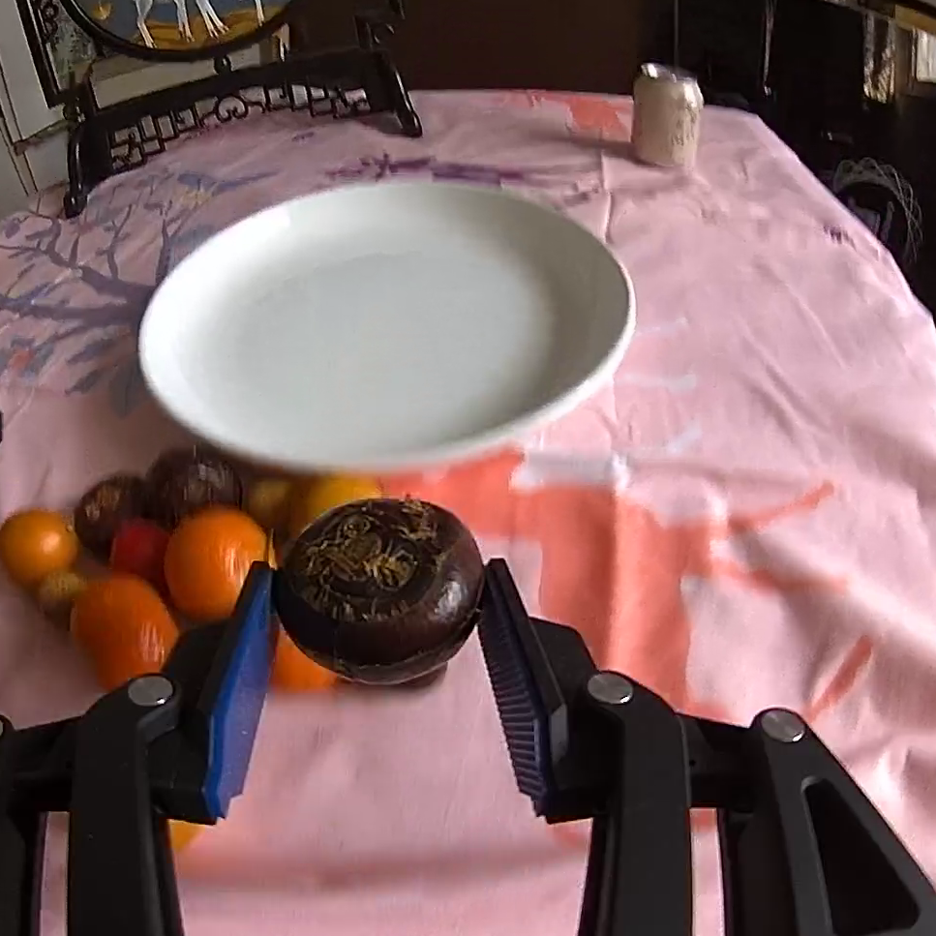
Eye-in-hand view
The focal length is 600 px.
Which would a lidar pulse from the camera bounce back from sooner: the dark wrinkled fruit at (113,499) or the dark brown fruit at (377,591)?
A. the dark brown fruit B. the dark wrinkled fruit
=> A
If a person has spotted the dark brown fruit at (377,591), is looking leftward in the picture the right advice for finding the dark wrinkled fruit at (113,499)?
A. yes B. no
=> A
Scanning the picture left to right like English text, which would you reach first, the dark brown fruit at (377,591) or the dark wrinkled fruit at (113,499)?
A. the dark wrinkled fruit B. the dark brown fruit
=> A
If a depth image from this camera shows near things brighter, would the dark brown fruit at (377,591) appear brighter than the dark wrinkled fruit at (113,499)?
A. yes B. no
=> A
